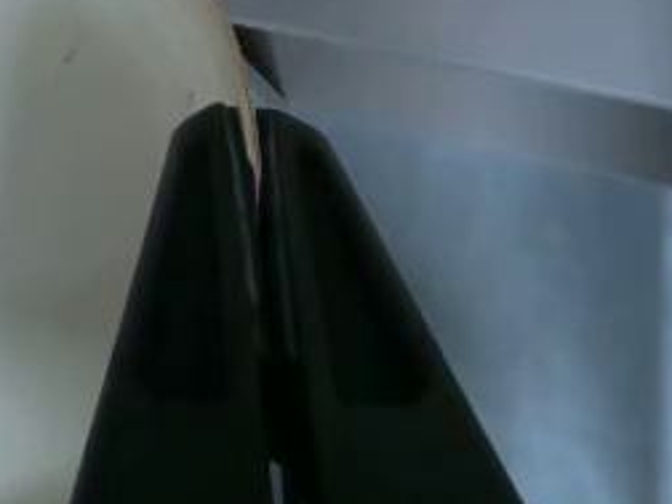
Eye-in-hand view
Q1. Tell me the distance between the camera and pixel <36, 46>.
A. 3 in
B. 6 in
A1. B.

Q2. Tell me the distance between the camera and pixel <561, 73>.
A. 15 in
B. 21 in
C. 30 in
A2. B.

Q3. Tell me the distance between the camera and pixel <92, 9>.
A. 6 in
B. 3 in
A3. A.

Q4. Tell me the distance between the camera and pixel <577, 142>.
A. 115 in
B. 31 in
C. 74 in
D. 48 in
A4. B.

Q5. Tell me the distance between the camera and pixel <638, 441>.
A. 36 in
B. 63 in
A5. A.

Q6. Tell me the distance between the camera and pixel <438, 1>.
A. 43 in
B. 30 in
C. 21 in
D. 61 in
A6. C.

Q7. Can you tell how far pixel <156, 14> is from the camera?
A. 3 in
B. 2 in
C. 1 in
D. 6 in
A7. D.

Q8. Pixel <577, 142> is how far from pixel <638, 441>?
A. 23 in
B. 12 in
A8. B.

